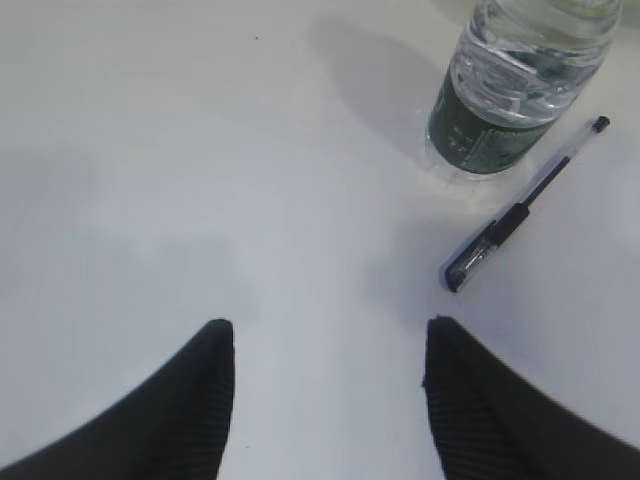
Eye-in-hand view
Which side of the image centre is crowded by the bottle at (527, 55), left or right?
right
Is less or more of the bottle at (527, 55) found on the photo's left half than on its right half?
less
